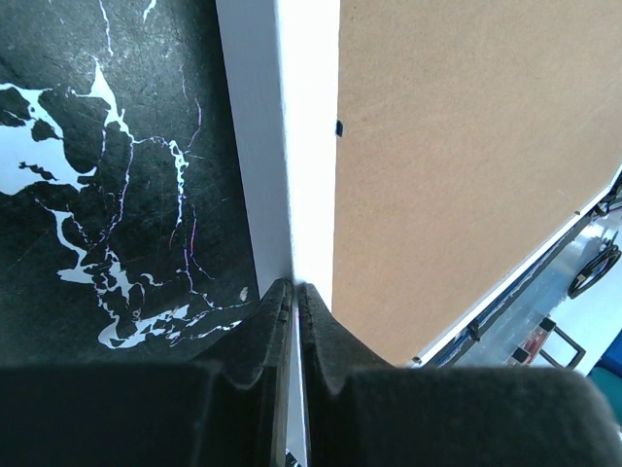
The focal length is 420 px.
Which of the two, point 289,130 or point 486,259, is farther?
point 486,259

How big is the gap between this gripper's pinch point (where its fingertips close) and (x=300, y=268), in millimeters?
16

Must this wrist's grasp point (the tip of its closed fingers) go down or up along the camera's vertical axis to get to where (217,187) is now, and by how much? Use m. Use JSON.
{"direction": "up", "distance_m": 0.034}

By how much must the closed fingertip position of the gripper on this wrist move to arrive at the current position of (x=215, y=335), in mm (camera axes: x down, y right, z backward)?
(22, -33, -20)

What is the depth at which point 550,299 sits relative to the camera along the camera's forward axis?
0.835 meters

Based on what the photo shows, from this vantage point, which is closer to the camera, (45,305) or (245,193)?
(45,305)

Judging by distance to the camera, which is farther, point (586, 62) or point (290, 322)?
point (586, 62)

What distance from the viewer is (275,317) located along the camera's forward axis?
0.104m

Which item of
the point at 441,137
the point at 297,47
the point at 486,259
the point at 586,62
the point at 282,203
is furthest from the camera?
the point at 486,259

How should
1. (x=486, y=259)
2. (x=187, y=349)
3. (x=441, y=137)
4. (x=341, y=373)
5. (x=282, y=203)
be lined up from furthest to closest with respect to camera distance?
(x=486, y=259), (x=441, y=137), (x=187, y=349), (x=282, y=203), (x=341, y=373)

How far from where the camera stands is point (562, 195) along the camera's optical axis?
37.6 centimetres

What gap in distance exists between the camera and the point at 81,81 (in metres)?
0.090

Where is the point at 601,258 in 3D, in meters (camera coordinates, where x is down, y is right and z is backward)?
(0.057, 0.662, -0.965)

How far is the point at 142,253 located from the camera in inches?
4.91

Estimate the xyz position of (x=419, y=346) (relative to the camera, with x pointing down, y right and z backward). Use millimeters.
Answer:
(86, 82, -320)

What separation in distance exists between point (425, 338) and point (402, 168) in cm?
18.4

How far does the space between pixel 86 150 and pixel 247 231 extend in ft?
0.208

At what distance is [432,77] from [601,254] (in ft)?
3.339

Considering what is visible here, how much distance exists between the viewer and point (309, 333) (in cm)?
9.5

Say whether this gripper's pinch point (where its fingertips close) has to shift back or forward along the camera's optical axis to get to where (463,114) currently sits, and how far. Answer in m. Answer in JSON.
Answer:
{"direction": "forward", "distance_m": 0.036}

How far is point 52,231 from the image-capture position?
103mm

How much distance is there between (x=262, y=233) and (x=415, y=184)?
8.1 centimetres

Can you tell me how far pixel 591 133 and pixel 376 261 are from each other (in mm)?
254

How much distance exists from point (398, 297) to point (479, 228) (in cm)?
7.6

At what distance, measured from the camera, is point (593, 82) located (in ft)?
0.908

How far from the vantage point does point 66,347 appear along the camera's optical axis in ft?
0.405

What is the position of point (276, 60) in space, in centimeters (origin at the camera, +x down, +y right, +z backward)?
(-3.9, -0.8, -9.4)
